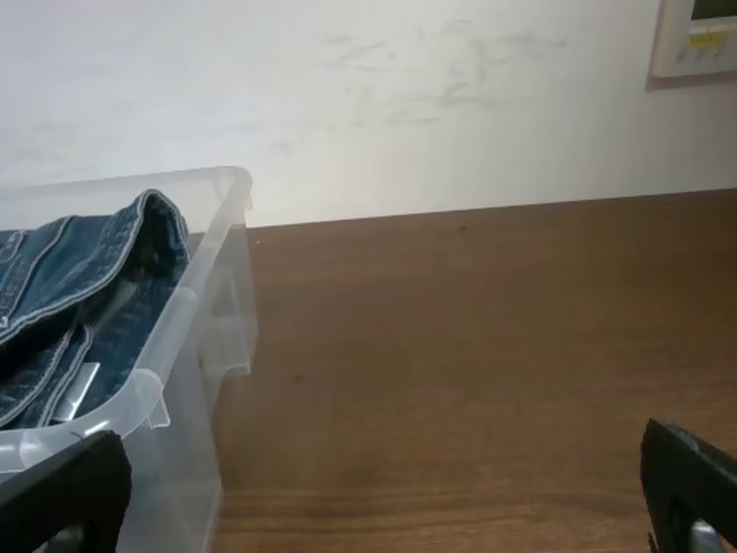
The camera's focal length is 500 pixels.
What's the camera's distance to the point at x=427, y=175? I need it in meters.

0.613 m

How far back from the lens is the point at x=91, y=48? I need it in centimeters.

53.5 cm

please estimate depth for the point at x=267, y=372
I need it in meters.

0.386 m

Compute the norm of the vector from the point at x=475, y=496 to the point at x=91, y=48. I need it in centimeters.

57.9 cm

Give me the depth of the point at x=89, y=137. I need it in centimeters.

58.1 cm

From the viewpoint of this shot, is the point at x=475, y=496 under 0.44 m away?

yes

